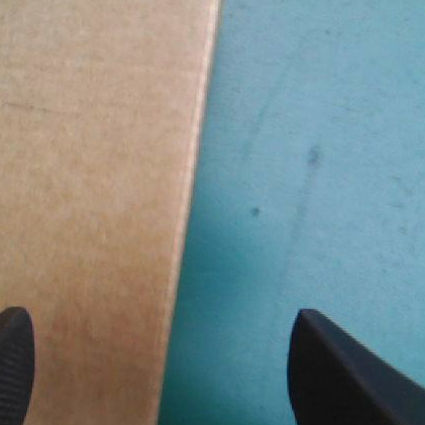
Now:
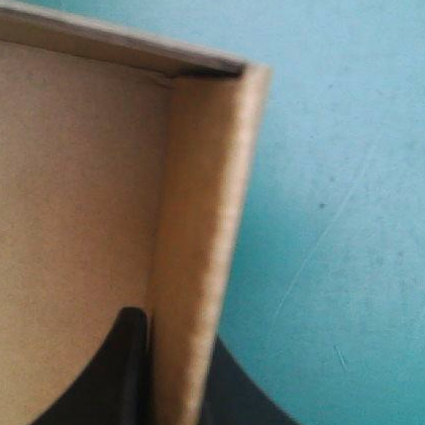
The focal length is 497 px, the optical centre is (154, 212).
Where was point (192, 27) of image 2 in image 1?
out of view
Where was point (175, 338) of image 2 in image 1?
on the gripper
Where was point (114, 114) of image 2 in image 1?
out of view
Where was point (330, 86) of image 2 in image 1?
out of view
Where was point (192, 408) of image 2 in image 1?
on the gripper
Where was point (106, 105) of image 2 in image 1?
out of view
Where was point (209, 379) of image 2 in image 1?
on the gripper
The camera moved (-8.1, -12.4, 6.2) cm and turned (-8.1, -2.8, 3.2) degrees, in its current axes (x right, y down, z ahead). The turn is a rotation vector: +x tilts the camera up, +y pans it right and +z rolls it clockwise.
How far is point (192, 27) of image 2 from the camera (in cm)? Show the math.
Match in image 1: out of view, so can't triangulate
Estimated depth ≈ 16.6 cm
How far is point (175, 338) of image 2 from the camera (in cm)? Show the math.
Match in image 1: it moves with the camera, so can't triangulate
Estimated depth ≈ 10.0 cm
